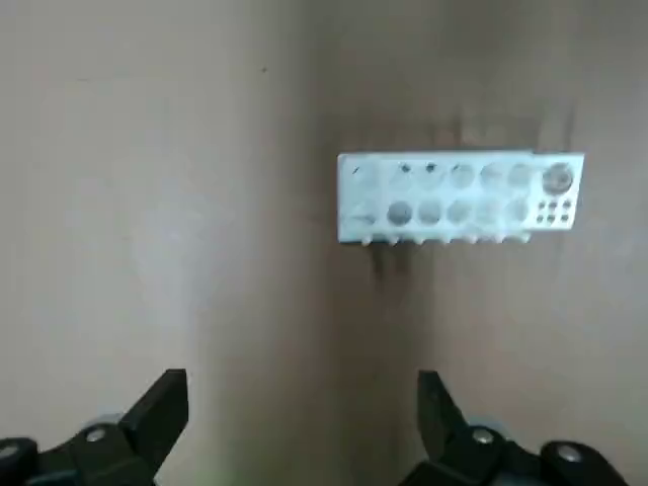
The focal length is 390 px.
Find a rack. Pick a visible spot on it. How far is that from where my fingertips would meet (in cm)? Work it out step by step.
Where the fingertips would meet: at (305, 376), depth ≈ 15.6 cm
Rack: at (462, 198), depth ≈ 36.6 cm
Ahead = object depth - fingertip depth = 36.6 - 15.6 = 21.0 cm
Right of the fingertips ≈ 13.5 cm
Down from the fingertips ≈ -9.7 cm
Distance = √(ahead² + right² + down²) = √(21.0² + 13.5² + (-9.7)²) = 26.8 cm
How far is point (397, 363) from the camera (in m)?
0.520
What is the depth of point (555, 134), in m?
0.450
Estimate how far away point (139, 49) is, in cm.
40.3
